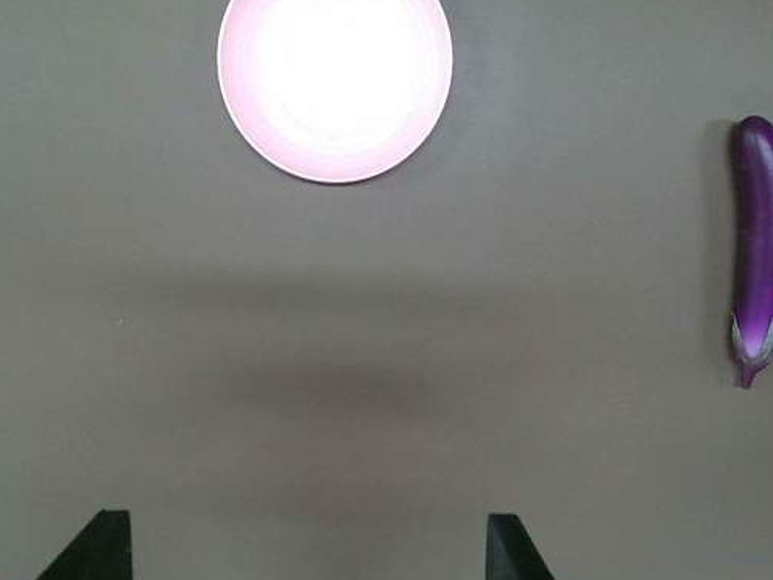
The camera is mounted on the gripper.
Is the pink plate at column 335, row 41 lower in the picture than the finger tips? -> No.
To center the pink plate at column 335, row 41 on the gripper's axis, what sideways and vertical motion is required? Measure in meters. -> Left by 0.002m, then up by 0.249m.
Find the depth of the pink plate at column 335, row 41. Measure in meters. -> 0.515m.
